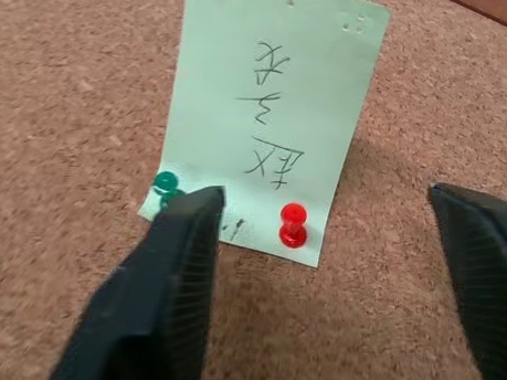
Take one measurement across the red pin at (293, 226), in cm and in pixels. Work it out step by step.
Physical size ≈ 1.2 cm
Edges: (293, 202), (293, 247)
Size in the image = 247 − 202 = 45 px
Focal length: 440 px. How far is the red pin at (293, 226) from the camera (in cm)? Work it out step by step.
Depth = focal length × physical size / size in the image = 440 × 1.2 / 45 = 11.7 cm
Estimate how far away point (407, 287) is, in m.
0.115
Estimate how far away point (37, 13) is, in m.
0.158
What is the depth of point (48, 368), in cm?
9.4
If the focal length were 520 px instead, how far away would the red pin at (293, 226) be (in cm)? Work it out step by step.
Depth = focal length × physical size / size in the image = 520 × 1.2 / 45 = 13.9 cm
